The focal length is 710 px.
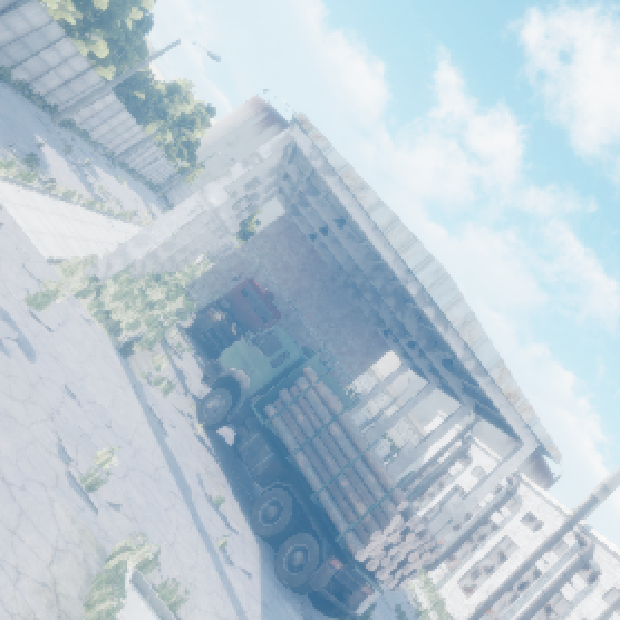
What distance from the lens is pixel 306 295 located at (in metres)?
44.2

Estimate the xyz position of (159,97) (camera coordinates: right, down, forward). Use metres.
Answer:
(-15.26, -22.35, 74.18)

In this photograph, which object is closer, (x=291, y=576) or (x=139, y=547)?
(x=139, y=547)

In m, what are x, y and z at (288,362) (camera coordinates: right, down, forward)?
(-0.51, 1.46, 23.43)

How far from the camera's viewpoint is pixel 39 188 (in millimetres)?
25425

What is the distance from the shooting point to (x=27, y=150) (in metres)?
29.5

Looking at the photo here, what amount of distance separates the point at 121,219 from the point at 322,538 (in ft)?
87.4

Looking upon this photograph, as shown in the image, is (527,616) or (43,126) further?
(527,616)

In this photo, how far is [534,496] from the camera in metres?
59.1

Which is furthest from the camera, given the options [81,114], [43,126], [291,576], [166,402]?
[81,114]

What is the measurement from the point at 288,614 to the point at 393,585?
3.61 metres

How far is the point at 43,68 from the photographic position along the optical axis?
4078 cm

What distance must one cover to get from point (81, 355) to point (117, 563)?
6.84m

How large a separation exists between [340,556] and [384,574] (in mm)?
1334

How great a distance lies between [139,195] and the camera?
2619 inches

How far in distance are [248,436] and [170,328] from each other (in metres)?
10.2

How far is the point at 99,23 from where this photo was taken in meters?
45.5

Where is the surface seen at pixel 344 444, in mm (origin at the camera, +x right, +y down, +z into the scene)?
(1100, 3517, 20618)

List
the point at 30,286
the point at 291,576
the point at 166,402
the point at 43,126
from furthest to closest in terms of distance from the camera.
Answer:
the point at 43,126, the point at 166,402, the point at 291,576, the point at 30,286

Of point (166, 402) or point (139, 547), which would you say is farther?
point (166, 402)

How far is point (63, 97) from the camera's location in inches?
1831

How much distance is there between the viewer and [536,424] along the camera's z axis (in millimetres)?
23802

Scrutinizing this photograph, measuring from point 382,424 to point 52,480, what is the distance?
86.9 ft
